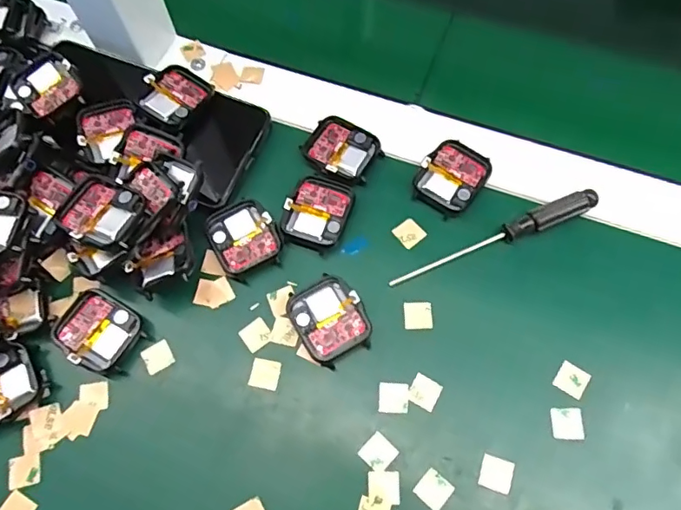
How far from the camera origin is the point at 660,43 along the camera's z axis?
79.9cm

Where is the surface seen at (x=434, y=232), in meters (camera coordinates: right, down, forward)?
(0.057, -0.014, 0.319)

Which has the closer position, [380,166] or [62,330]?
[62,330]

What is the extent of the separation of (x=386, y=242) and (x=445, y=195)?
0.046 meters

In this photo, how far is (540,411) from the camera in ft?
0.912

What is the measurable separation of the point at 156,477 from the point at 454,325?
7.02 inches

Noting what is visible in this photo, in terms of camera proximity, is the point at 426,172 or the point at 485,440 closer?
the point at 485,440

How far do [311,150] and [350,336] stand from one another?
122 mm

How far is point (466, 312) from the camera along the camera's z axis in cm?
29.9

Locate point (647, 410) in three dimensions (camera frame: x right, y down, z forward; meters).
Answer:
(0.162, 0.082, 0.278)

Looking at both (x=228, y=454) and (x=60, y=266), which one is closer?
(x=228, y=454)

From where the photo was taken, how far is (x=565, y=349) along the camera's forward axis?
29.0 centimetres

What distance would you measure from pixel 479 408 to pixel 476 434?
0.045ft

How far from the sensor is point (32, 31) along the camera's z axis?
1.201ft

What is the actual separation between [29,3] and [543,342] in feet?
1.313

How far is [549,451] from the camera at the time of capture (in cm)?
27.1

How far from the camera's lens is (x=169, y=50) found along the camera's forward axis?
371 millimetres

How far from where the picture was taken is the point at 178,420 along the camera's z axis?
283mm

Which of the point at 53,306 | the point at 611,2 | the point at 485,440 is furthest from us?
the point at 611,2

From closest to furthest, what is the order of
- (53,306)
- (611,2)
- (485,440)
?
(485,440)
(53,306)
(611,2)

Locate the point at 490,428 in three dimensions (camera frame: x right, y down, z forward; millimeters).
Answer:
(78, 91, 275)

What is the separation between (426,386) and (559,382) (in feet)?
0.235

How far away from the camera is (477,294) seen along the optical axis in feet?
0.993
